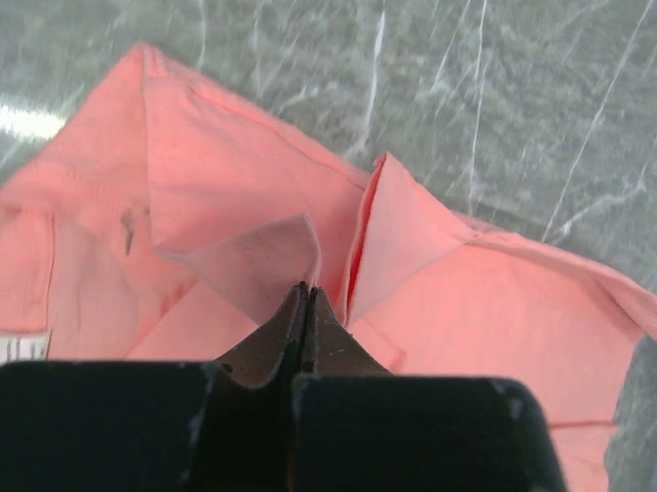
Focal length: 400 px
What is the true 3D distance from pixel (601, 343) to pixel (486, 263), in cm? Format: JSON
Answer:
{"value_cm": 24.5}
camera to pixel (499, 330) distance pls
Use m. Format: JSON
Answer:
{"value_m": 0.394}
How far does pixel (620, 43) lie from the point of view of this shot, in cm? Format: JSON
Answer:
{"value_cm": 41.3}
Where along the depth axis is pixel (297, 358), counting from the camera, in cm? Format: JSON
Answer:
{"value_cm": 8.5}
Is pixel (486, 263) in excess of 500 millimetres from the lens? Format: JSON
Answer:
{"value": false}
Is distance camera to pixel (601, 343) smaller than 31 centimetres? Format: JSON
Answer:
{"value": false}
